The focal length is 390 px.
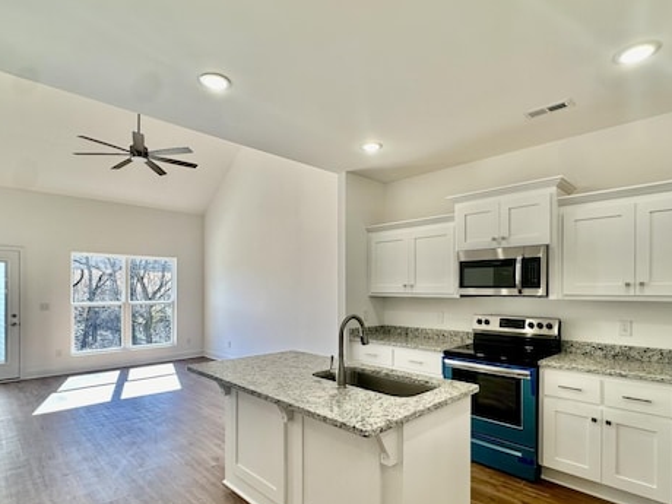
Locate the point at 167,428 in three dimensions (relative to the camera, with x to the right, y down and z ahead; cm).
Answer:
(-170, 179, 377)

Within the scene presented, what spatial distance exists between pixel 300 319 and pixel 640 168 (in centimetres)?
418

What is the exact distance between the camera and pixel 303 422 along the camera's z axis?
6.55 feet

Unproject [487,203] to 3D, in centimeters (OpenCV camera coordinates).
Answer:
(129, -39, 338)

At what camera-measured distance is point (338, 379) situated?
203 centimetres

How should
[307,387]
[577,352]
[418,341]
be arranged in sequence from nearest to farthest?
1. [307,387]
2. [577,352]
3. [418,341]

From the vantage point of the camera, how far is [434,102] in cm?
276

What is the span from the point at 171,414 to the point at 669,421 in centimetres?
439

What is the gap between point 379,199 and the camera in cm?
462

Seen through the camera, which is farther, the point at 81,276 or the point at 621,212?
the point at 81,276

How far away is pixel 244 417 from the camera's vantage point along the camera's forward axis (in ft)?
7.92

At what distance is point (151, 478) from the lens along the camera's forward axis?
9.11ft

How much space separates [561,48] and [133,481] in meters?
3.88

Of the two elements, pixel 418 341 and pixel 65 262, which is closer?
pixel 418 341

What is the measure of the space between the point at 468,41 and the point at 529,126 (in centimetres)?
131

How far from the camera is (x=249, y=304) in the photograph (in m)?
6.69

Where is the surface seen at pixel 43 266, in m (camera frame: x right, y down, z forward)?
(-4.64, 0.27, 6.21)

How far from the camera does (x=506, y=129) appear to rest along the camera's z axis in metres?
3.18

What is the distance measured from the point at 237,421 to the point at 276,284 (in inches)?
146

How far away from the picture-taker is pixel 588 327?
309cm

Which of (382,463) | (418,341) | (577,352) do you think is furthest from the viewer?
(418,341)

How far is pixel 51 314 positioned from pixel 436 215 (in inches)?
242
